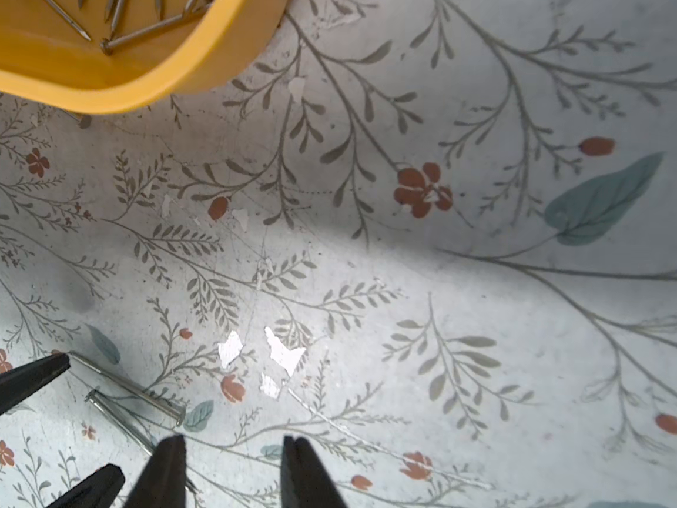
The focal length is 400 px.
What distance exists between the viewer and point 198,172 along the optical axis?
0.540 feet

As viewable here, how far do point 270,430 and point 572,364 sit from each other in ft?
0.401

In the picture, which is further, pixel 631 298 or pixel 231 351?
pixel 231 351

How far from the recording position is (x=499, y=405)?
6.79 inches

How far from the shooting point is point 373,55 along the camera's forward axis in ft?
0.482

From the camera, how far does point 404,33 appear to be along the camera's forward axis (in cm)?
14.4

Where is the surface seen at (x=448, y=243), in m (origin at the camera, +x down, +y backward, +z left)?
(-0.004, -0.160, -0.038)

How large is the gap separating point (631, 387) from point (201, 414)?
0.560ft

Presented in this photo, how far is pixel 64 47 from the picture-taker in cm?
15.3

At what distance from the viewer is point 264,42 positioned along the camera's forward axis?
135 mm

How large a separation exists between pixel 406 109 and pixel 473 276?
62 mm

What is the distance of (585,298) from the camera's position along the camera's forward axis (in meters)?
0.160

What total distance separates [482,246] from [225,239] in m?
0.100

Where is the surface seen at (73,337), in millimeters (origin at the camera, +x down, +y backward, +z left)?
(45, -195, 148)

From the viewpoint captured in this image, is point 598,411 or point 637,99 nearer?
point 637,99

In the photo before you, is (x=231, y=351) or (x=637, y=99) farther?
(x=231, y=351)

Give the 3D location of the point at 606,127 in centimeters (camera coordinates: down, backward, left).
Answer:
(-3.7, -14.6, -8.0)

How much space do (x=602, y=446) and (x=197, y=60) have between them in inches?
7.16

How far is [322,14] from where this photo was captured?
145 mm

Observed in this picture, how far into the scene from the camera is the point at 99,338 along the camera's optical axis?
19.3 centimetres

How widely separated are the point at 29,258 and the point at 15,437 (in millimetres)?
120
